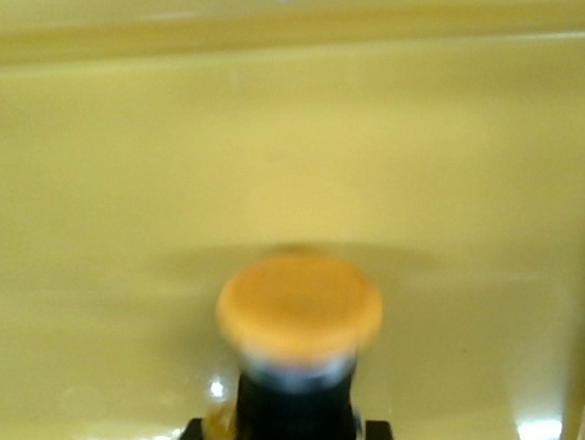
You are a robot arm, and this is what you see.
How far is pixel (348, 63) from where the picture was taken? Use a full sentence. Measured from the camera, pixel (348, 63) is 130 millimetres away.
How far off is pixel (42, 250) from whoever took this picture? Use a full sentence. Along the camera's viewing axis, pixel (42, 250) is 156 millimetres out.
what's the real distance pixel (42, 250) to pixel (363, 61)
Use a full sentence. A string stretched from pixel (42, 250) to pixel (363, 61) would measure 103 millimetres.
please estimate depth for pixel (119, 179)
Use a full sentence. The depth at pixel (119, 179) is 146 millimetres.
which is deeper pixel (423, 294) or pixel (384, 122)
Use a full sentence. For pixel (423, 294) versus pixel (384, 122), the deeper object is pixel (423, 294).
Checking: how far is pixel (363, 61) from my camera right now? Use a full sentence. The depth of pixel (363, 61) is 130 millimetres.
